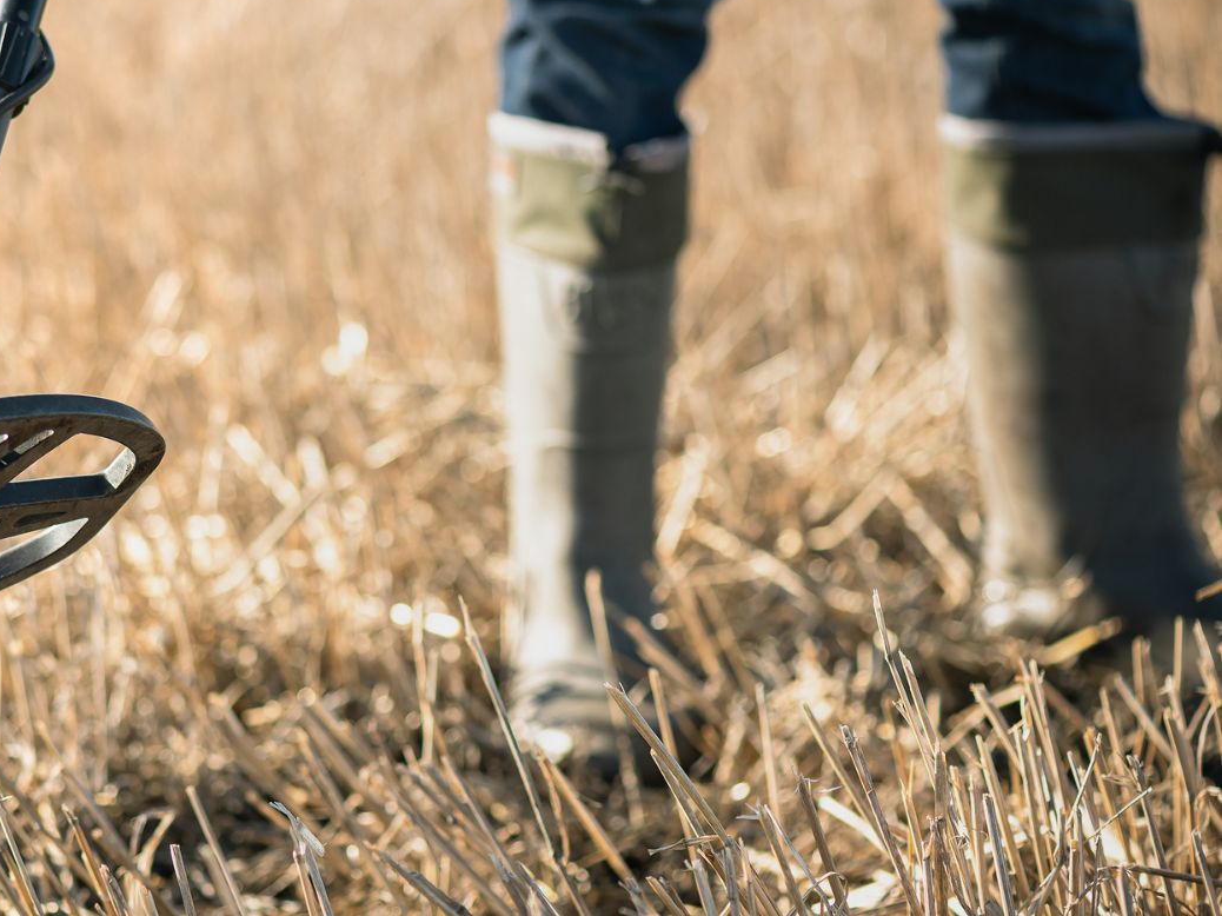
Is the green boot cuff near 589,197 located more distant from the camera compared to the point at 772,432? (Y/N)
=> N
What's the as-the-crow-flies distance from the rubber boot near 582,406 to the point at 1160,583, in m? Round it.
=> 0.4 m
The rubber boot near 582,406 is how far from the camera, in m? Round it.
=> 1.4 m
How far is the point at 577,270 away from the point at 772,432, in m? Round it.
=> 0.4 m
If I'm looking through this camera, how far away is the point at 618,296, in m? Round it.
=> 1.4 m
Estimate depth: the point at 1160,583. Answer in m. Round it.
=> 1.4 m
